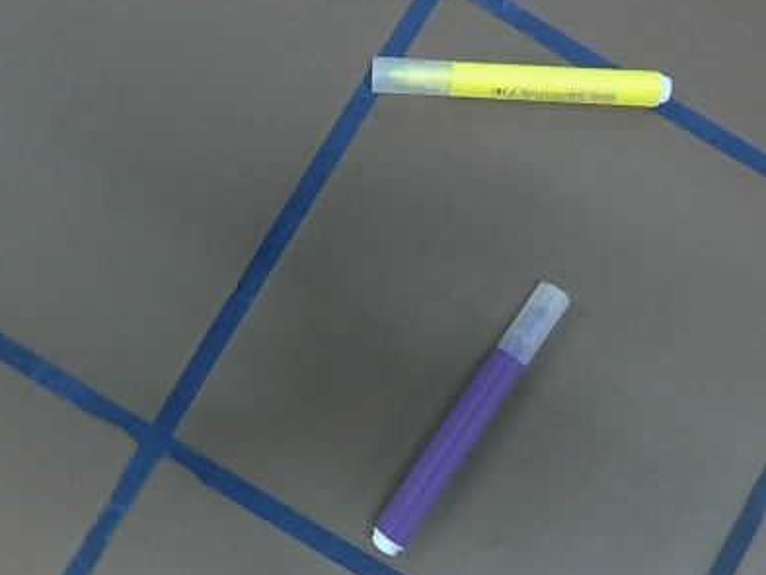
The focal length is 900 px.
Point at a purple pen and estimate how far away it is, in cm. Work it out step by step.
Position in the image: (429, 476)
Endpoints: (380, 550), (557, 288)
Size in pixels = √((557 − 380)² + (550 − 288)²) = 316 px
Physical size ≈ 13.6 cm
Distance from the camera = focal length × physical size / size in pixels = 900 × 13.6 / 316 = 38.7 cm
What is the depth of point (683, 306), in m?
0.404
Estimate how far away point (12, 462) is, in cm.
38.7
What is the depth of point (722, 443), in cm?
39.9
